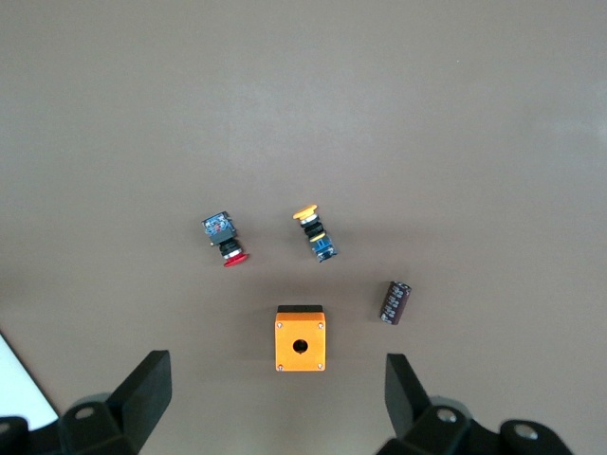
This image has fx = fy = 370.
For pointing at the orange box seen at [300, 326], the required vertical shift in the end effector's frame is down.
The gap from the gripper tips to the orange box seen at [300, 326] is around 14.6 in.
